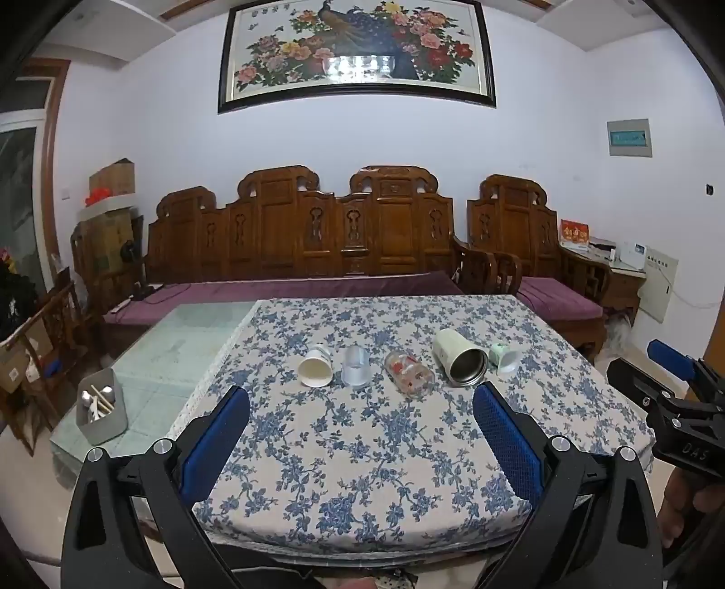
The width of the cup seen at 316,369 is 7 centimeters.
